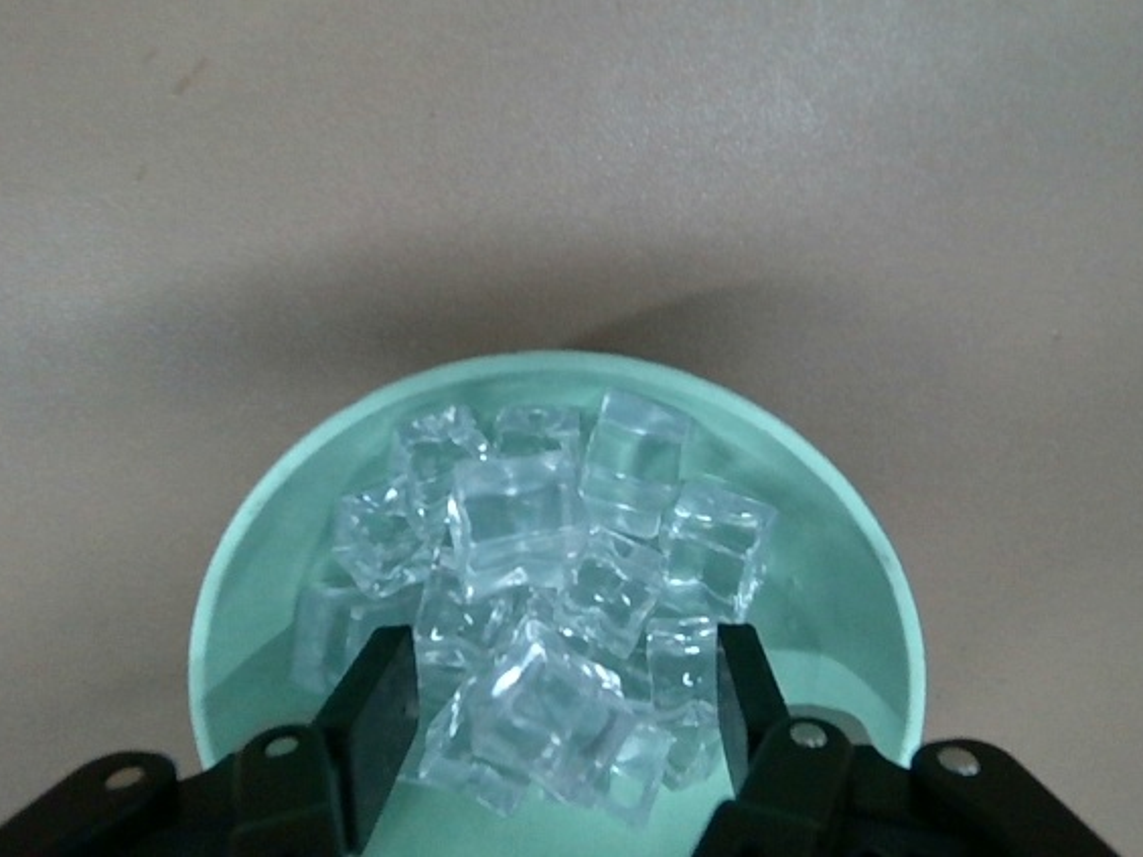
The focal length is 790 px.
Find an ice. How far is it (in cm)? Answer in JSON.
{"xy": [639, 436], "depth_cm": 16.1}
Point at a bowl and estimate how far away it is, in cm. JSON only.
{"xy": [833, 612], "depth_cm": 16.3}
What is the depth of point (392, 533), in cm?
16.3
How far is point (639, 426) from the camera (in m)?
0.160
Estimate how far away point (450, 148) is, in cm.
17.5
